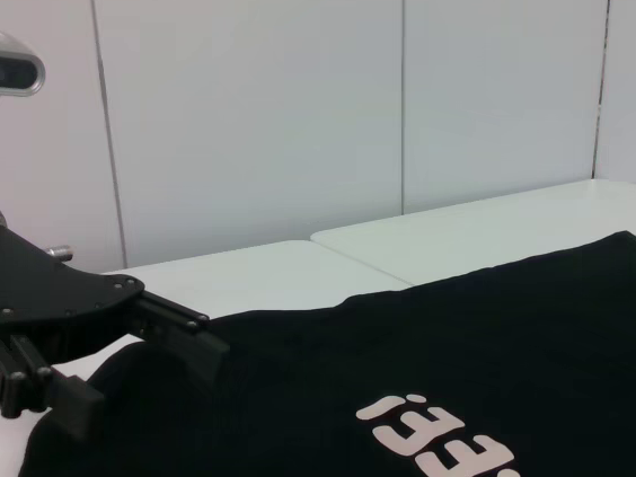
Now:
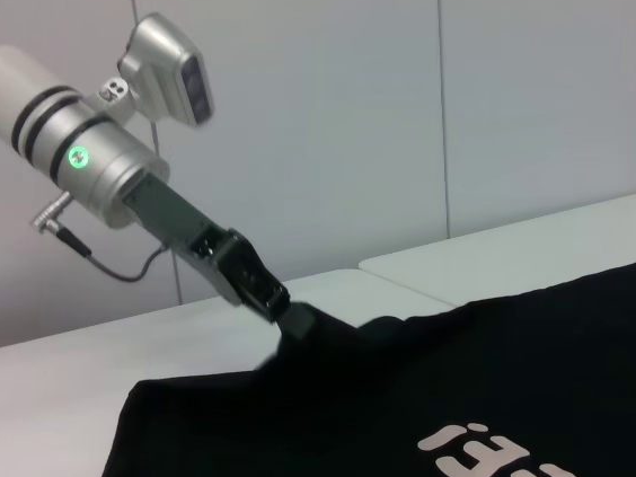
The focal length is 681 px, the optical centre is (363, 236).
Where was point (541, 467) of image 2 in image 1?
[475, 438]
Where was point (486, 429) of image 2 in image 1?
[424, 400]
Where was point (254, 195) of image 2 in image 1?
[206, 160]
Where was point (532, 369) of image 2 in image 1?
[474, 344]
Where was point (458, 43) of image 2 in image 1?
[421, 18]
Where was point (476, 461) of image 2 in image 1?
[412, 431]
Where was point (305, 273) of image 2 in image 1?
[256, 241]
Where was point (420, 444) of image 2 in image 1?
[358, 414]
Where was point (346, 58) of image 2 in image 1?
[307, 25]
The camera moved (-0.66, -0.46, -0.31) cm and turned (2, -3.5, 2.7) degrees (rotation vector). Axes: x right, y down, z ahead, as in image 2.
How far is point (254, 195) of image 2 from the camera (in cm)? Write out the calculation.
Match in image 1: (206, 160)
Lens distortion: small
With the camera's turn undone = (206, 160) rotated by (-2, 3.5, -2.7) degrees = (247, 191)
Shift in x = 247 - 254 = -7 px, too small to triangulate
Depth ≈ 84.4 cm
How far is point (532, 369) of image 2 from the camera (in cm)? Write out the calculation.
Match in image 1: (474, 344)
Lens distortion: small
With the camera's turn undone = (474, 344) rotated by (-2, 3.5, -2.7) degrees = (524, 364)
Shift in x = 524 - 532 = -8 px, too small to triangulate
Depth ≈ 54.2 cm
